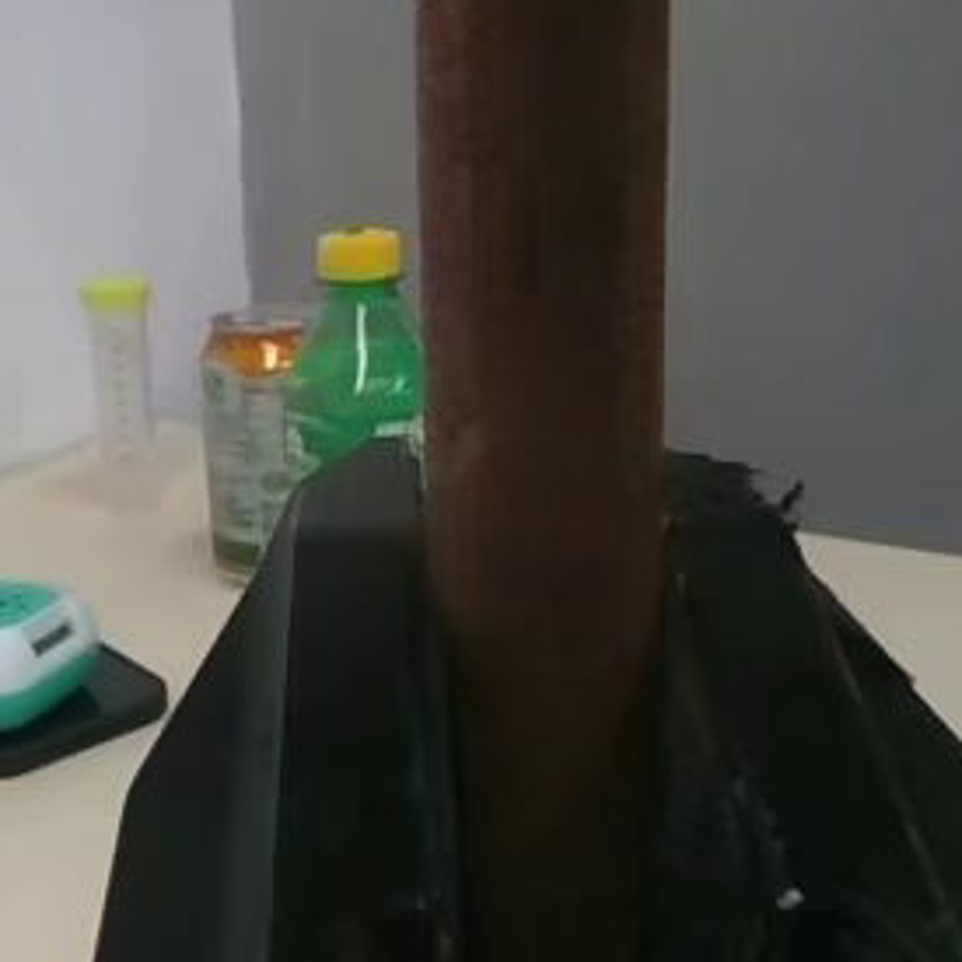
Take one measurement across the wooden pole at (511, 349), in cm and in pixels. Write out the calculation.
Real size ≈ 1.1 cm
Endpoints: (428, 349), (659, 349)
Size in pixels = 659 - 428 = 231 px
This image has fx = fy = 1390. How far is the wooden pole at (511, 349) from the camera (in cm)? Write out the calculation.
Depth = focal length * real size / size in pixels = 1390 * 1.1 / 231 = 6.6 cm
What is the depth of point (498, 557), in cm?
6.8
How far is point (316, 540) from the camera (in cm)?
7.5
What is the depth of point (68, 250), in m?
0.805
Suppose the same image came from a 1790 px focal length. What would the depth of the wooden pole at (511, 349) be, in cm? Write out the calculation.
Depth = focal length * real size / size in pixels = 1790 * 1.1 / 231 = 8.5 cm
